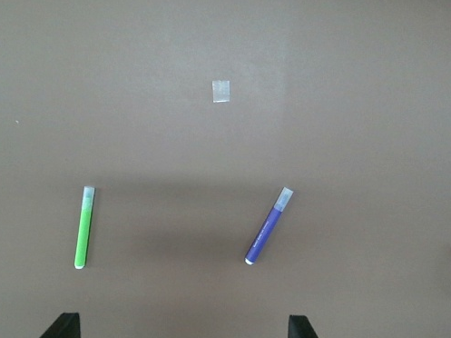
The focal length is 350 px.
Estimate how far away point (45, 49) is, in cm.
50.9
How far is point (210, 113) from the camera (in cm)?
52.4
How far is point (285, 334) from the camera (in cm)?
60.2
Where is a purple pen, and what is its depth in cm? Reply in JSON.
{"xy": [287, 193], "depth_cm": 54.8}
